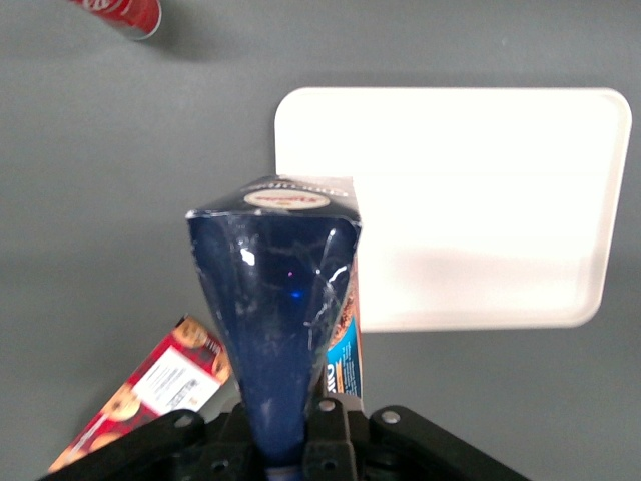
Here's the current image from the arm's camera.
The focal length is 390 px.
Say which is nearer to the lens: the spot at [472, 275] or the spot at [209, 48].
The spot at [209, 48]
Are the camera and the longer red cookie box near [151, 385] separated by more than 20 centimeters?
Yes
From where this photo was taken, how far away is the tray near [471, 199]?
41 centimeters
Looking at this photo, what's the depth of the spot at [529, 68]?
38 centimeters
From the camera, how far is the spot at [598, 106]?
39 centimeters
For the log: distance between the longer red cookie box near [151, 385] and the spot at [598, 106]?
55 centimeters
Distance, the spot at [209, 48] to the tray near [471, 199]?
30 centimeters
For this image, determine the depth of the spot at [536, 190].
41 centimeters
